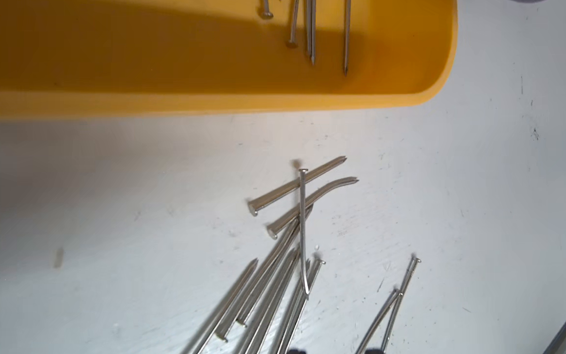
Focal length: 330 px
### Estimate depth: the loose nails at column 272, row 307.
~191 millimetres.

### is the point at column 557, row 83 more distant from the lens than the point at column 352, row 248
Answer yes or no.
Yes.

### What is the true 3D distance from the loose nails at column 272, row 307 to the point at column 489, row 72?
~312 millimetres.

### the camera and the point at column 40, row 171 less than 70 millimetres apart? Answer yes or no.
No.

### Give me the range from the camera to the point at column 247, row 285.
~185 millimetres.

### which one closer to camera, the point at column 489, row 72 or the point at column 228, row 177?
The point at column 228, row 177.

### I need to know if the point at column 28, row 177 is closer than 300 millimetres to the camera. Answer yes or no.
Yes.

